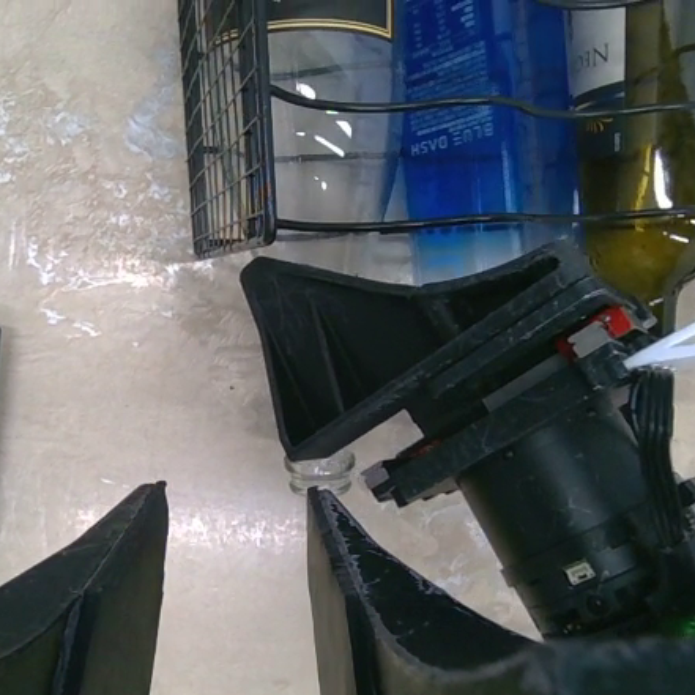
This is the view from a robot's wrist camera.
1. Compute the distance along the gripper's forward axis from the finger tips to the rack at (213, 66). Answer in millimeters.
181 millimeters in the pointing direction.
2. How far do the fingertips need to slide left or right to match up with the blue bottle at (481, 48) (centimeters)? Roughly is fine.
9 centimeters to the right, approximately.
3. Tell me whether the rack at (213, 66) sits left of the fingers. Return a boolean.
True
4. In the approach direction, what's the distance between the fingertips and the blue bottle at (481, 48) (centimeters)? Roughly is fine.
Looks like 21 centimeters.
